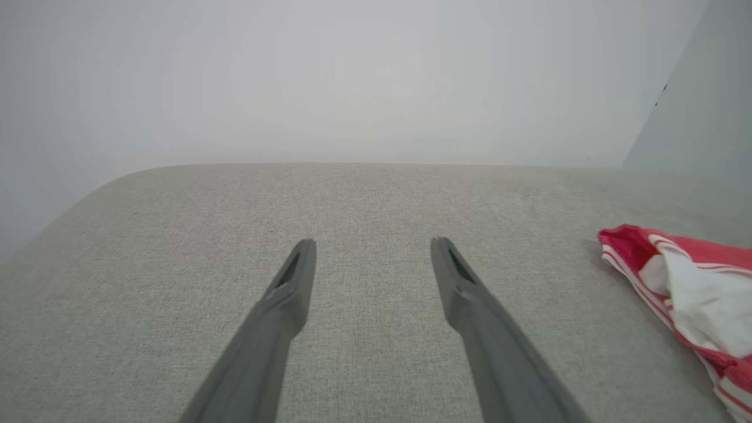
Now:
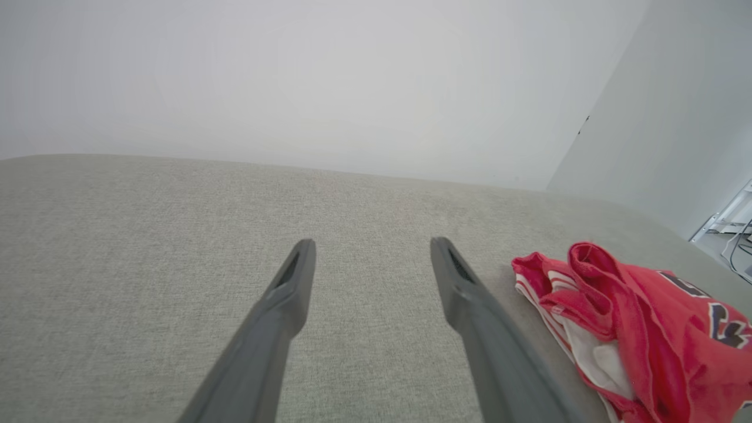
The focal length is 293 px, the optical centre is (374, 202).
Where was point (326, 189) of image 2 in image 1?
[401, 179]
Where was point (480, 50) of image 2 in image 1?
[540, 29]
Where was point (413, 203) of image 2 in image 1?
[485, 186]
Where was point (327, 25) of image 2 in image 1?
[387, 27]
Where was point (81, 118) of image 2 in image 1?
[185, 136]
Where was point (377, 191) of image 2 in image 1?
[448, 177]
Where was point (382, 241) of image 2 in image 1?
[461, 221]
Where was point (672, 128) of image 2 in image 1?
out of view
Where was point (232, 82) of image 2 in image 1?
[305, 91]
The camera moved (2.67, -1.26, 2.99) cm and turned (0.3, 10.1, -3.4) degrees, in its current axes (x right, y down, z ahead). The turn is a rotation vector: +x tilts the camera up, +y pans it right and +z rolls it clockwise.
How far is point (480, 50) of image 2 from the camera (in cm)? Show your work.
In image 1: (540, 29)
Lens distortion: small
Without the rotation = (540, 29) rotated by (-0.3, -10.1, 3.4) degrees = (486, 53)
Shift in x = 486 - 480 = 6 px, too small to triangulate
Estimated depth: about 53.5 cm
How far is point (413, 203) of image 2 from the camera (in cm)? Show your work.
In image 1: (485, 186)
Lens distortion: small
Without the rotation = (485, 186) rotated by (-0.3, -10.1, 3.4) degrees = (430, 193)
Shift in x = 430 - 413 = 17 px
Pixels from centre = 430 - 374 = 56 px
Depth = (focal length * move right - pixels from centre * move ahead) / shift = (293 * 2.67 - 56 * 2.99) / 17 = (782.31 - 167.44) / 17 = 614.87 / 17 = 36.2 cm
